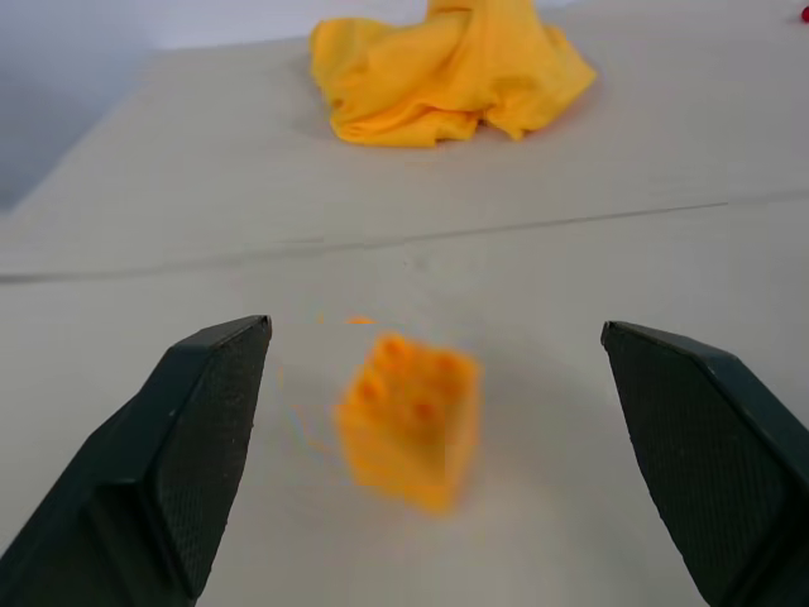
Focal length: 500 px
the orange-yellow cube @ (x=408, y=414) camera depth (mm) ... 172
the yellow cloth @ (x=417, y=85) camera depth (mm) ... 354
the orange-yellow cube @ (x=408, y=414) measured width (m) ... 0.05
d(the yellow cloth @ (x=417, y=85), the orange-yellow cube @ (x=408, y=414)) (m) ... 0.27
